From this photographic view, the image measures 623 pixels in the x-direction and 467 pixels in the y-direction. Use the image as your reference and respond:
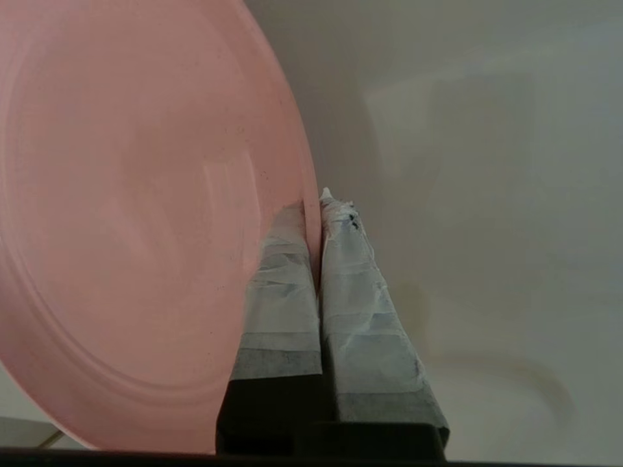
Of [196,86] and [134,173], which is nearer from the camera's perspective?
[196,86]

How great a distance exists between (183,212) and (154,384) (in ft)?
0.284

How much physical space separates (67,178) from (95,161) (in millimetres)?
19

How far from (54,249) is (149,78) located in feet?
0.339

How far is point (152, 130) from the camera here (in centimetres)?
18.8

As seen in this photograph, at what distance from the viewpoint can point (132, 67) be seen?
0.583ft

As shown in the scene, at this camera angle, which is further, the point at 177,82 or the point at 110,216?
the point at 110,216

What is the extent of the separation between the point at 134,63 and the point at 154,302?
112 millimetres

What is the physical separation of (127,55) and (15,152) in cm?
8.2

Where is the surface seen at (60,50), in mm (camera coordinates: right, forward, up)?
(-114, 180, 83)

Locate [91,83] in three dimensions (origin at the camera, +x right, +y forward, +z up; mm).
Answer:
(-102, 186, 70)

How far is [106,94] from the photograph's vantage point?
0.187 metres

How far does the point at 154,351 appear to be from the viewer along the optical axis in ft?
0.666

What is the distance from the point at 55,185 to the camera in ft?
0.672

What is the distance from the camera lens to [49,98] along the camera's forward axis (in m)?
0.191

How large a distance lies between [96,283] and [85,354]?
3.7 cm

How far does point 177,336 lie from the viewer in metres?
0.198

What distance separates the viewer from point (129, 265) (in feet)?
0.680

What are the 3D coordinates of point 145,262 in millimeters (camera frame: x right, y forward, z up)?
(-84, 206, -15)

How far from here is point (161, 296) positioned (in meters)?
0.204
